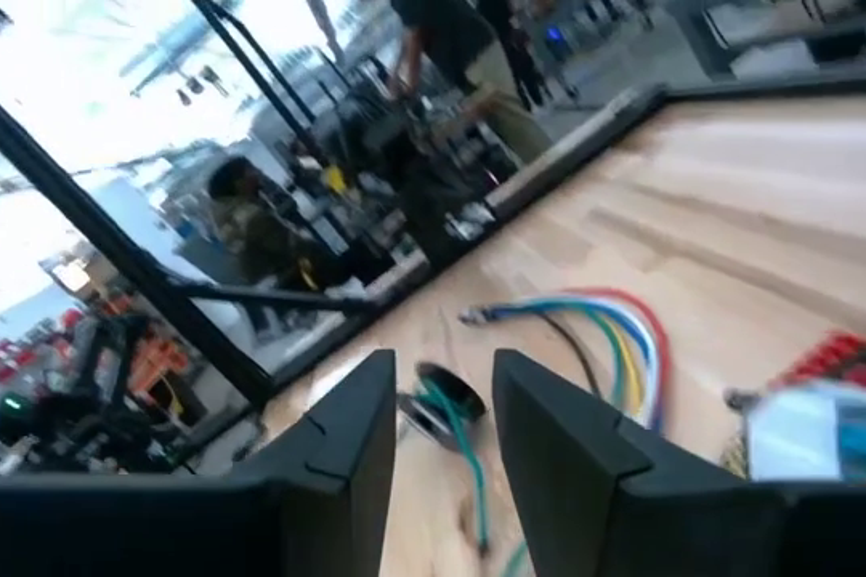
How big is the gap between the gripper tips and the small black spool seen at (425, 415)? Tell me briefly.
That's about 31.5 cm.
